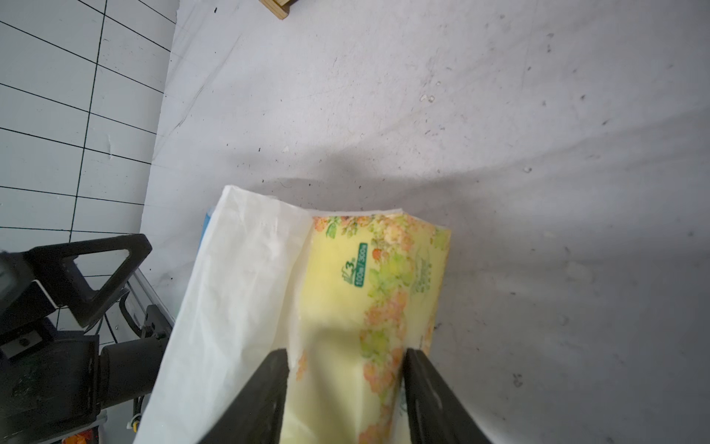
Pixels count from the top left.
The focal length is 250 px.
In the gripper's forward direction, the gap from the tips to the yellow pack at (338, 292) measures 0.4 inches.
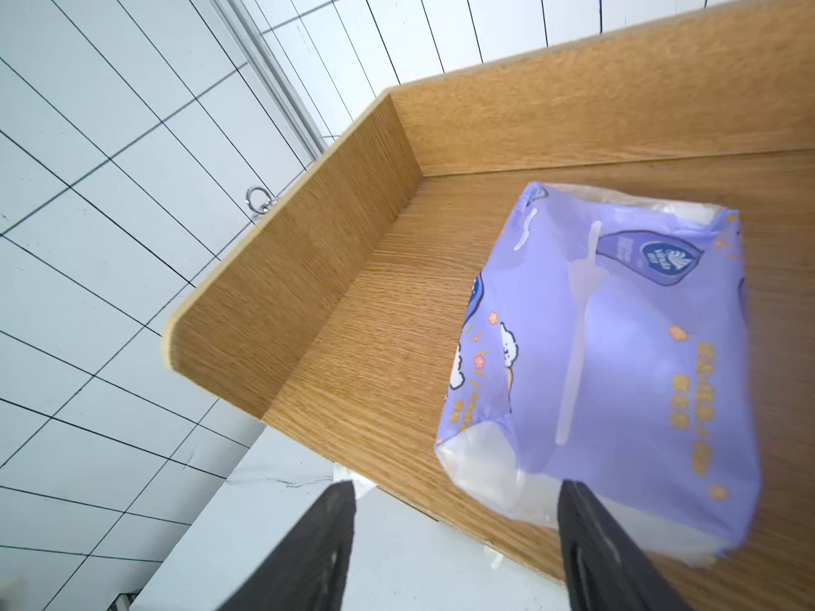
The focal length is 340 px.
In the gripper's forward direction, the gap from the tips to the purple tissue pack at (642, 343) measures 1.4 inches.
